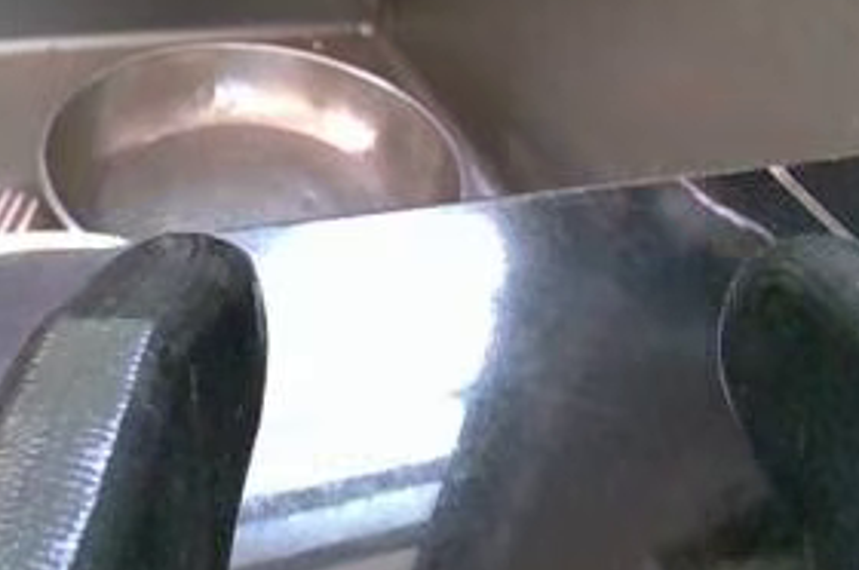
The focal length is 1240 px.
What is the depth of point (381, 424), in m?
0.14
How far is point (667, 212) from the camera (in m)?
0.19
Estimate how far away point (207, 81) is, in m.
0.56
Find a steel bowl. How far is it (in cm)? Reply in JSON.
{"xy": [188, 133], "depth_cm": 55.0}
